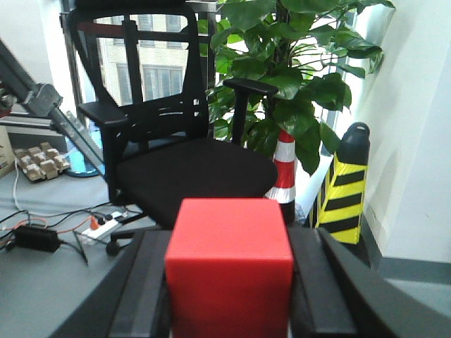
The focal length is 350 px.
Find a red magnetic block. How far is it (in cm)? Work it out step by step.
Pixel: (229, 258)
Opposite edges: (165, 268), (292, 268)
Apparent size = 292 - 165 = 127 px
Actual size ≈ 3.0 cm
Distance from the camera = focal length · actual size / apparent size = 350 · 3.0 / 127 = 8.3 cm
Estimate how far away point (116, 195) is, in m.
1.13
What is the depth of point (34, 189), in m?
1.92
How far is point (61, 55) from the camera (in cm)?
207.5
